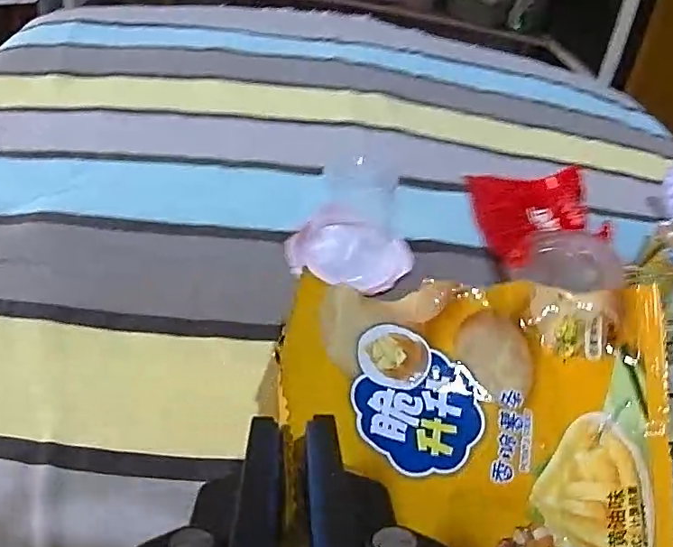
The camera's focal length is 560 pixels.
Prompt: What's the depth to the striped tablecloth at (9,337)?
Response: Roughly 15.3 centimeters.

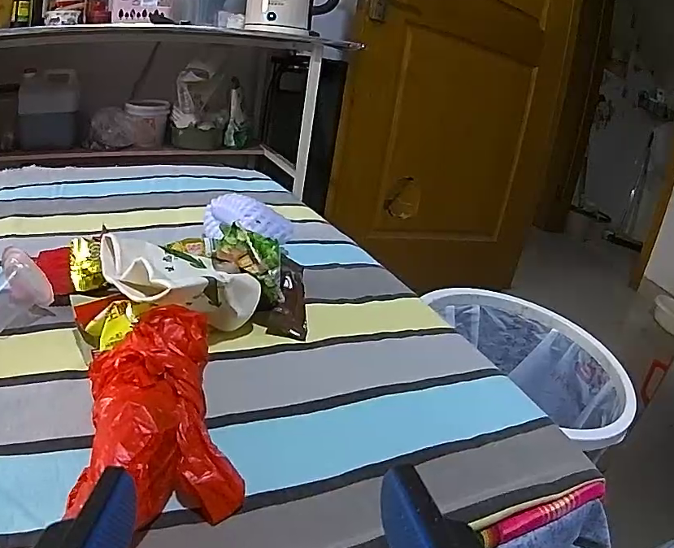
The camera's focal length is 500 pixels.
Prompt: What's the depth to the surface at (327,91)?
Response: Roughly 130.3 centimeters.

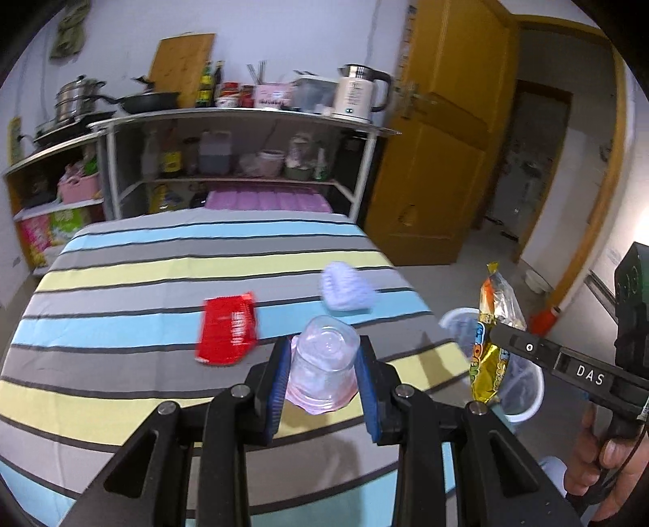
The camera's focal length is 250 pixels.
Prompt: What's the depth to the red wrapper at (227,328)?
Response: Roughly 23.8 centimeters.

